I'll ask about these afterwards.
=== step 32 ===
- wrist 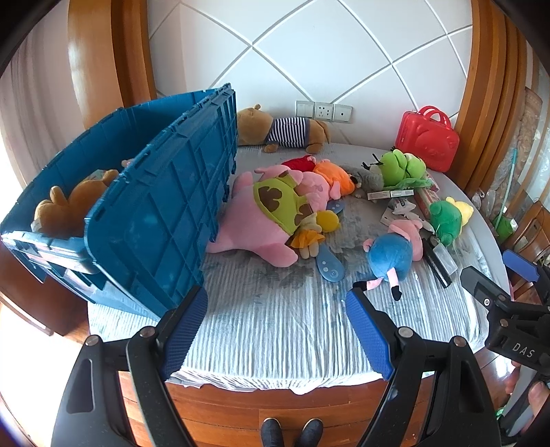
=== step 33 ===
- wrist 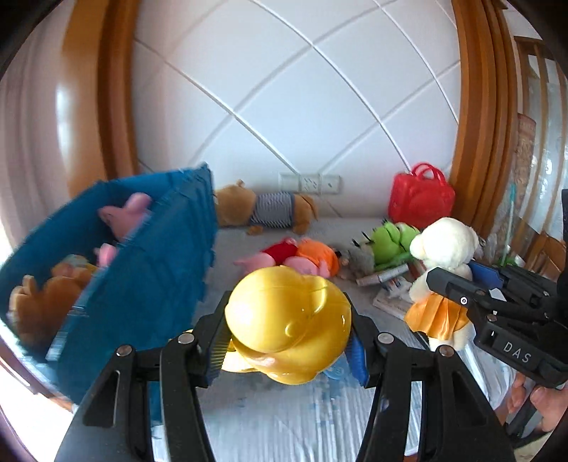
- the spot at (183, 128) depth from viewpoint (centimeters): 72.3
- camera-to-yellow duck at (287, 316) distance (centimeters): 7.9
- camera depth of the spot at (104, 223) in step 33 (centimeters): 51.5
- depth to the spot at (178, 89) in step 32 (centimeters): 70.1
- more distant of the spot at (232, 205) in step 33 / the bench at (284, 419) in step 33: spot at (232, 205) in step 33
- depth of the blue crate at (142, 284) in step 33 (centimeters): 21.6
